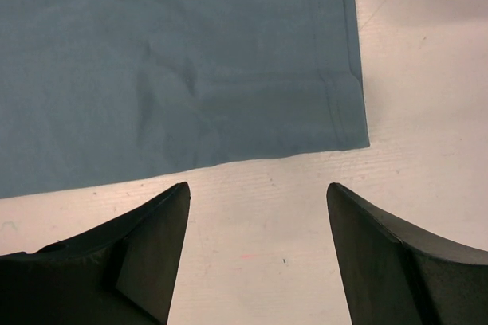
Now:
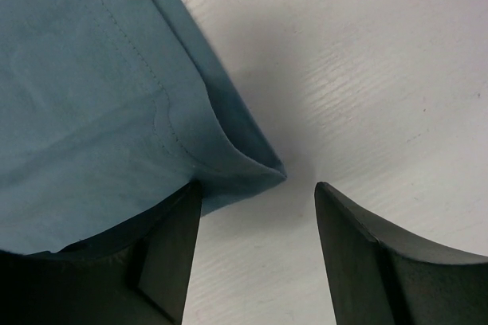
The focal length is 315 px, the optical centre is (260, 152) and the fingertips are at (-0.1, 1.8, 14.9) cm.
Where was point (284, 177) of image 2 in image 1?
[368, 145]
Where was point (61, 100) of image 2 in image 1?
[270, 53]
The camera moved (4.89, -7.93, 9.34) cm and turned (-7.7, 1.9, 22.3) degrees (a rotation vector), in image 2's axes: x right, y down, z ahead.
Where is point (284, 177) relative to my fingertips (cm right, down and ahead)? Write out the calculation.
Match in image 1: (368, 145)
Lens distortion: small
Corrected for the turn = (368, 145) rotated by (7.7, -1.9, -22.3) degrees = (340, 64)
Disparity in y = 64 - 177 = -113 px
Pixels from centre = 64 - 152 = -88 px
Depth = (focal length * move down - pixels from centre * move ahead) / disparity = (315 * (-7.93) - (-88) * 9.34) / (-113) = (-2497.95 - (-821.92)) / (-113) = -1676.03 / (-113) = 14.8 cm
Right of the camera = (x - centre x) * depth / focal length = (284 - 260) * 14.8 / 315 = 1.1 cm
Down from the camera = (y - centre y) * depth / focal length = (177 - 152) * 14.8 / 315 = 1.2 cm
Offset = (right, down, depth) - fingertips = (1.1, 1.2, 14.8) - (-0.1, 1.8, 14.9) = (1.2, -0.6, -0.1) cm
Between the fingers? yes
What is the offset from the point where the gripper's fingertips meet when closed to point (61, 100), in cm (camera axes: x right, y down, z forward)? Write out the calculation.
Match in image 1: (270, 53)
Lens distortion: small
Corrected for the turn = (270, 53) rotated by (7.7, -1.9, -22.3) degrees = (211, 11)
Disparity in x = 211 - 61 = 150 px
Pixels from centre = 211 - 260 = -49 px
Depth = (focal length * move right - pixels from centre * move ahead) / disparity = (315 * 4.89 - (-49) * 9.34) / 150 = (1540.35 - (-457.66)) / 150 = 1998.01 / 150 = 13.3 cm
Right of the camera = (x - centre x) * depth / focal length = (61 - 260) * 13.3 / 315 = -8.4 cm
Down from the camera = (y - centre y) * depth / focal length = (100 - 152) * 13.3 / 315 = -2.2 cm
Offset = (right, down, depth) - fingertips = (-8.4, -2.2, 13.3) - (-0.1, 1.8, 14.9) = (-8.3, -4.0, -1.6) cm
Between the fingers? no
